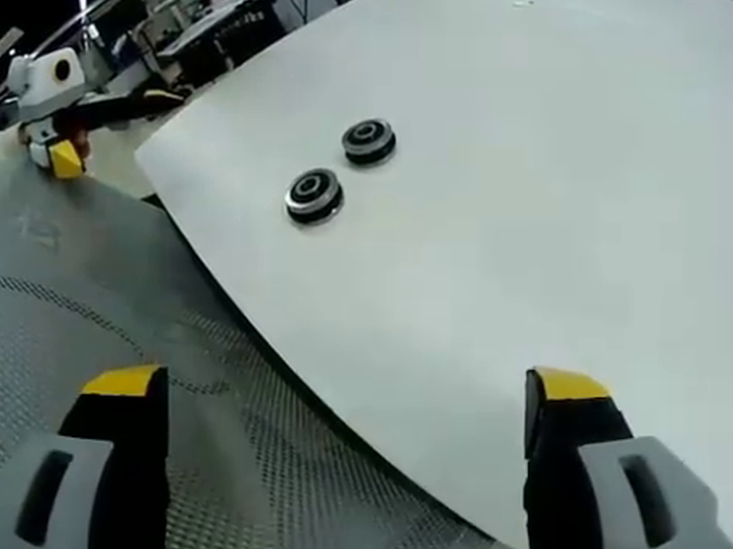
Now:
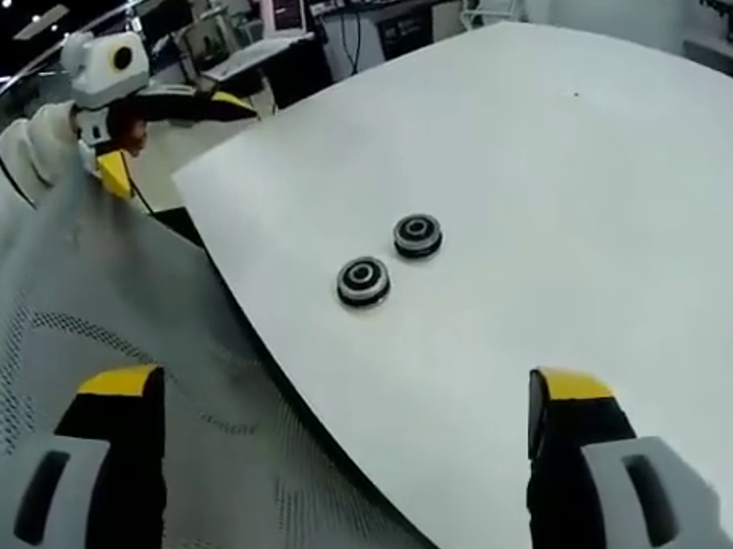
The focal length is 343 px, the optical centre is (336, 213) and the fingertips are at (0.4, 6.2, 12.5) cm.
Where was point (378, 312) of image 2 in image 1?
[330, 225]
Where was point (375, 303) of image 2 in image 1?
[326, 216]
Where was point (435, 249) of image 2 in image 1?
[388, 151]
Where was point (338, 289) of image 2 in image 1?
[286, 207]
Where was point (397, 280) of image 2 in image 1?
[349, 187]
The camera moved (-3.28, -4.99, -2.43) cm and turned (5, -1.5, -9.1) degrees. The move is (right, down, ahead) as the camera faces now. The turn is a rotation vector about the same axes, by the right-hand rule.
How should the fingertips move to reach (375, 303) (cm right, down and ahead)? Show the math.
In image 1: (326, 216)
Lens distortion: small
Corrected for the turn = (326, 216) rotated by (-5, 1.5, 9.1) degrees = (332, 245)
Disparity in y = 245 - 303 = -58 px
Pixels from centre = 245 - 213 = 32 px
Depth = (focal length × move down - pixels from centre × move ahead) / disparity = (343 × (-4.99) - 32 × (-2.43)) / (-58) = (-1711.57 - (-77.76)) / (-58) = -1633.81 / (-58) = 28.2 cm
Right of the camera ≈ 3.2 cm
Down from the camera ≈ 7.6 cm
Offset = (right, down, depth) - fingertips = (3.2, 7.6, 28.2) - (0.4, 6.2, 12.5) = (2.8, 1.4, 15.7) cm
Between the fingers? no
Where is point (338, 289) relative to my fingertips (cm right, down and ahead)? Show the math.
In image 1: (286, 207)
Lens distortion: small
Corrected for the turn = (286, 207) rotated by (-5, 1.5, 9.1) degrees = (294, 230)
Disparity in y = 230 - 289 = -59 px
Pixels from centre = 230 - 213 = 17 px
Depth = (focal length × move down - pixels from centre × move ahead) / disparity = (343 × (-4.99) - 17 × (-2.43)) / (-59) = (-1711.57 - (-41.31)) / (-59) = -1670.26 / (-59) = 28.3 cm
Right of the camera = (x - centre x) × depth / focal length = (338 - 336) × 28.3 / 343 = 0.2 cm
Down from the camera = (y - centre y) × depth / focal length = (289 - 213) × 28.3 / 343 = 6.3 cm
Offset = (right, down, depth) - fingertips = (0.2, 6.3, 28.3) - (0.4, 6.2, 12.5) = (-0.2, 0.1, 15.8) cm
Between the fingers? no
